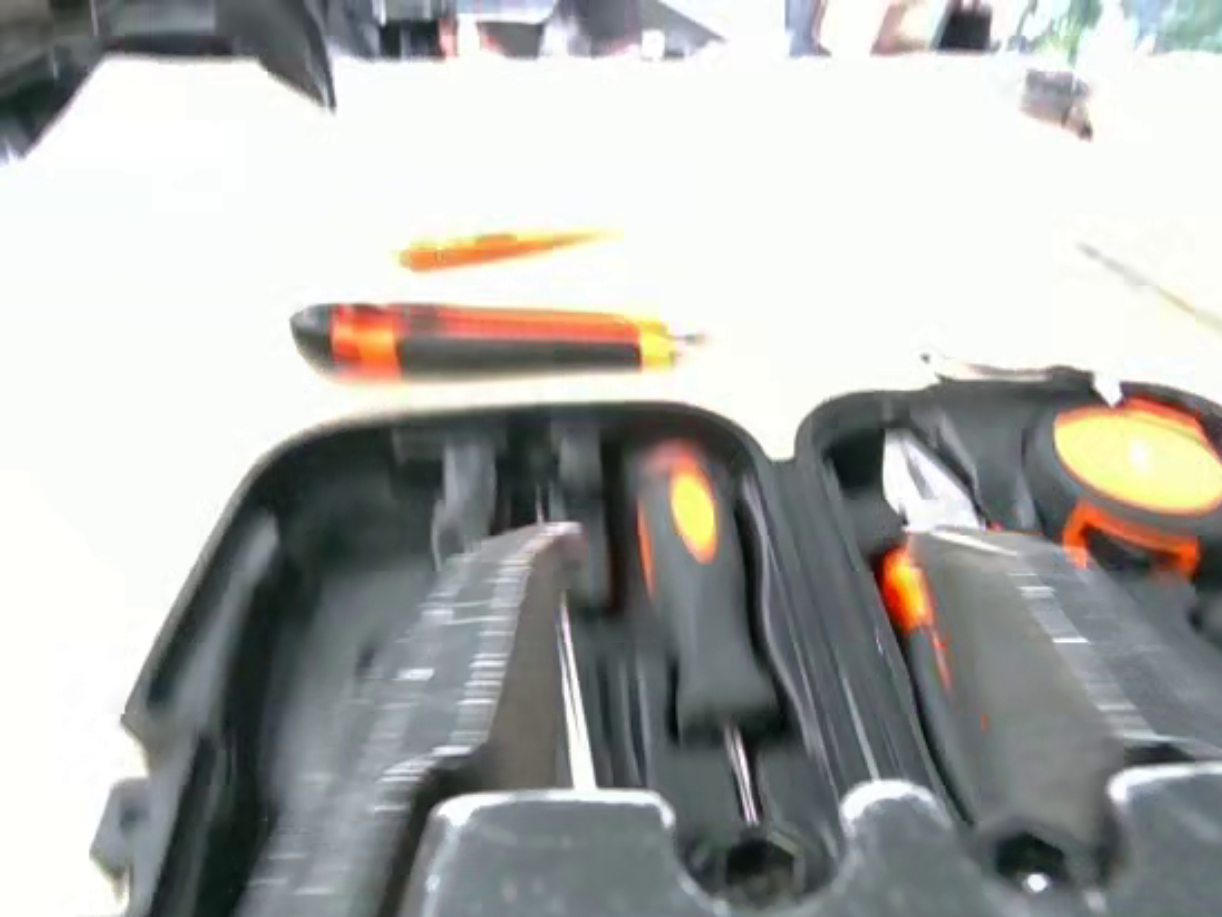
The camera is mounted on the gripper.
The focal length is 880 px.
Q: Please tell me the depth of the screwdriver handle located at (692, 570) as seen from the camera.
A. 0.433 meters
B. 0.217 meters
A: B
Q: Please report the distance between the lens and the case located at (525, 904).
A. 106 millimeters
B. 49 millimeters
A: B
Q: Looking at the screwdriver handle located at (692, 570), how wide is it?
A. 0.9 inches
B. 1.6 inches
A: A
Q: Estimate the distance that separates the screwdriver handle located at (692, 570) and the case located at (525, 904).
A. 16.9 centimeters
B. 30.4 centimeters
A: A
